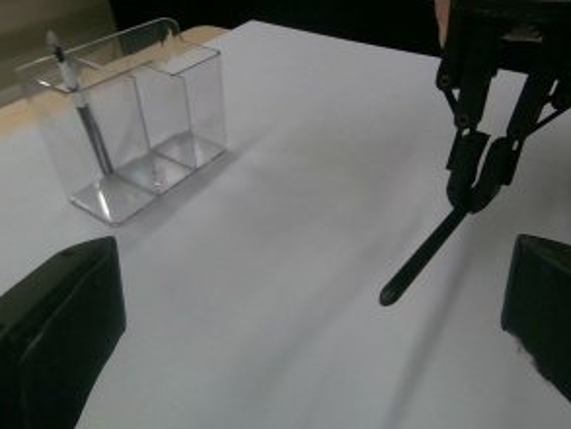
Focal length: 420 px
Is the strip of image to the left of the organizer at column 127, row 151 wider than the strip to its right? no
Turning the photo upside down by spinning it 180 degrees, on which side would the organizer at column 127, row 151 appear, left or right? right
